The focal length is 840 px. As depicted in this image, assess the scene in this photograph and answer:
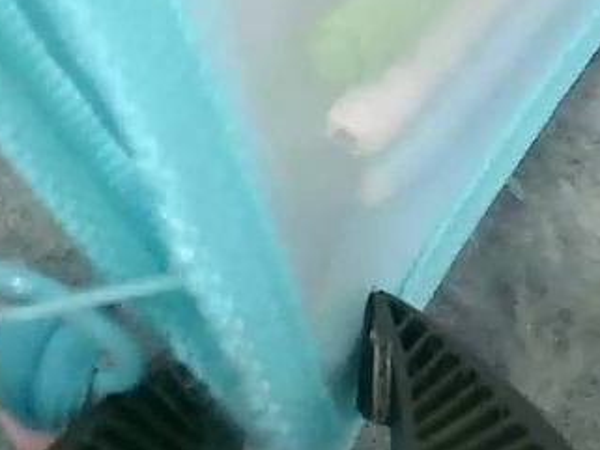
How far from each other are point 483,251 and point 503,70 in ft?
0.18

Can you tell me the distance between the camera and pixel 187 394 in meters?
0.11

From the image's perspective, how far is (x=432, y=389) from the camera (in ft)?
0.35

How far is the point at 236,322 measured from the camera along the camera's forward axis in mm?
98

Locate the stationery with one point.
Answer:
(455, 21)

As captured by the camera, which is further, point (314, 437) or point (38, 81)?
point (314, 437)

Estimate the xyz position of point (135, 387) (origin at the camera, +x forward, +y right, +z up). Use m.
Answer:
(0.104, -0.019, -0.019)

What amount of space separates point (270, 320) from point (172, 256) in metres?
0.02

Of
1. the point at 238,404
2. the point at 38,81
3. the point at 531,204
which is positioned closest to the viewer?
the point at 38,81

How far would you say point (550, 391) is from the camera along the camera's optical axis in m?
0.21

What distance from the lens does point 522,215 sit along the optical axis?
0.715 ft

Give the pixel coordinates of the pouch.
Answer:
(380, 21)

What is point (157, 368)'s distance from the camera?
0.11 meters

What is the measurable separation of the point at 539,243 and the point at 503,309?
20 mm

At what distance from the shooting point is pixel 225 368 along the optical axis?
10.3 cm

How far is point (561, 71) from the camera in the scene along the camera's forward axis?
19.7 cm

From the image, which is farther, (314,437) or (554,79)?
(554,79)

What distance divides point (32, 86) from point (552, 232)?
166 mm

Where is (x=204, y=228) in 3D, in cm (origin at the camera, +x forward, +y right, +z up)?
(9.2, -1.0, 0.0)
